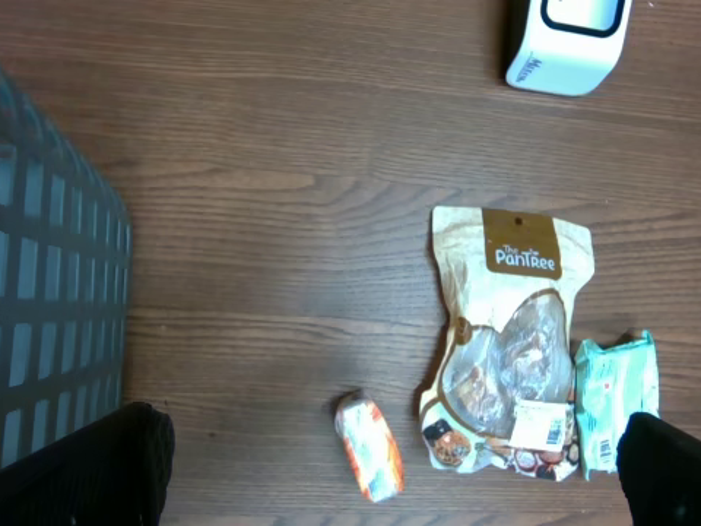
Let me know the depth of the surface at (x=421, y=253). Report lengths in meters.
It's 0.419 meters away.

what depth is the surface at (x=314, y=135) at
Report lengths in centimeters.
Roughly 42.5 centimeters.

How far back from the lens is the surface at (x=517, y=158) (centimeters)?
I'd say 43.5 centimeters.

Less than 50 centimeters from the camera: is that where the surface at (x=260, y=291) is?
Yep

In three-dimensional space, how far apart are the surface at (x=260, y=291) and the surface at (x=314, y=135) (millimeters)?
145 millimeters

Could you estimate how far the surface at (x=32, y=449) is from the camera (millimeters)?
It's 225 millimeters away.

